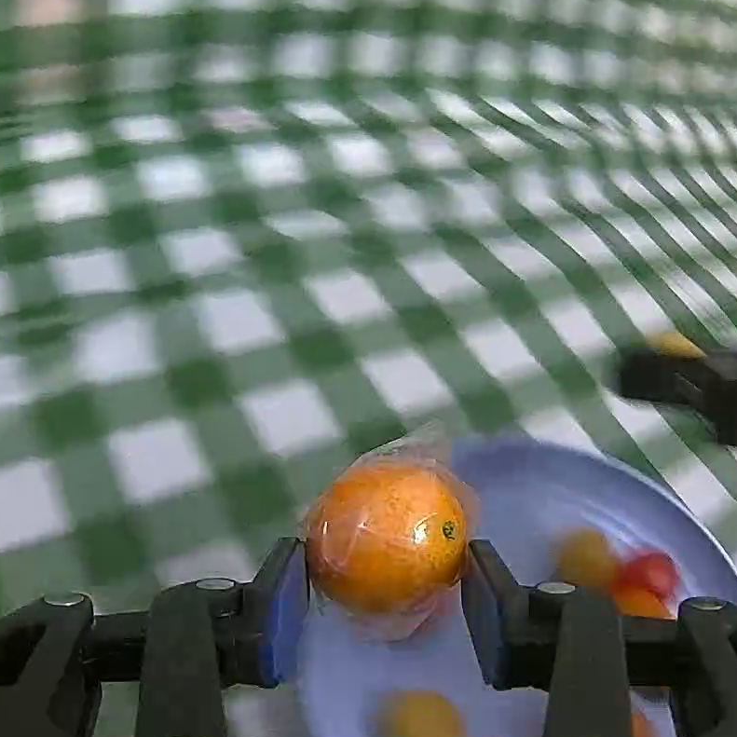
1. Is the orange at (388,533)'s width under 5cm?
yes
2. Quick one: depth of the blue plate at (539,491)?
29.5cm, roughly.
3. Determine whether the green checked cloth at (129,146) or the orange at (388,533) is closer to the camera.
The orange, by the look of it.
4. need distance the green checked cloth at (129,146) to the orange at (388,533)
It's about 33.5cm.
